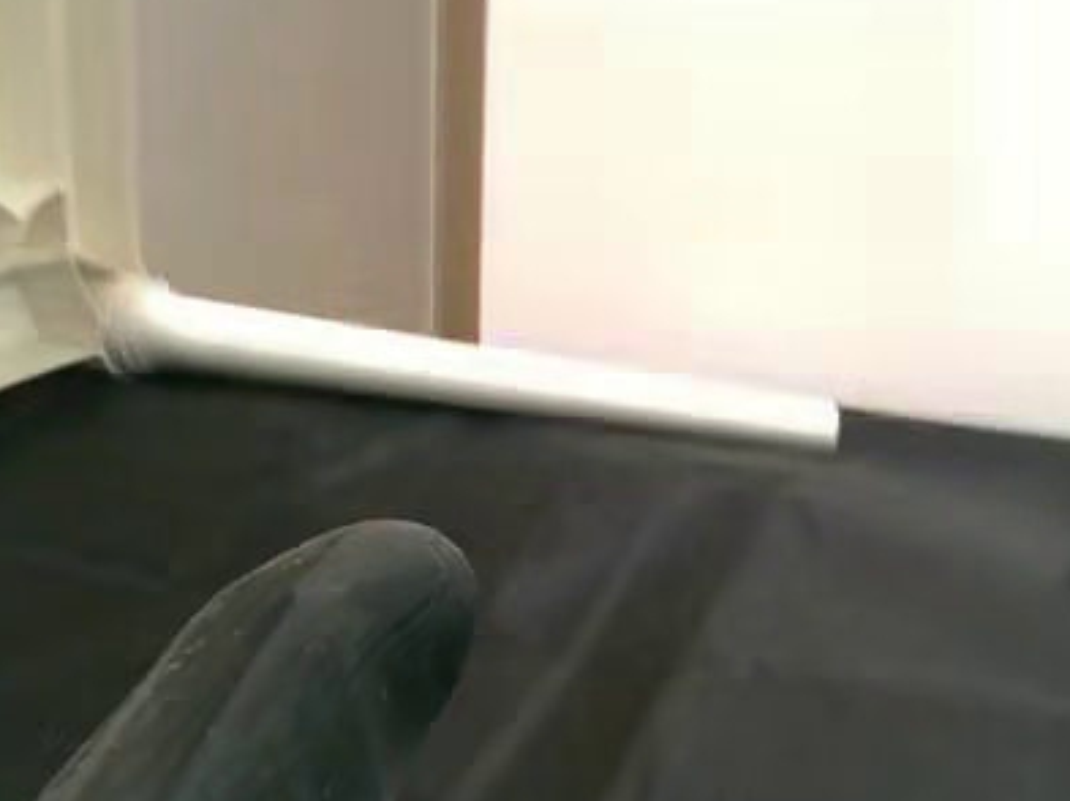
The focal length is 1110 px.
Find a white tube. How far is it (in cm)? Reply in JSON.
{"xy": [156, 325], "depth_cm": 50.7}
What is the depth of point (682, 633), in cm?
34.0
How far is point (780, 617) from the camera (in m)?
0.360
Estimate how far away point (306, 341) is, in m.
0.521
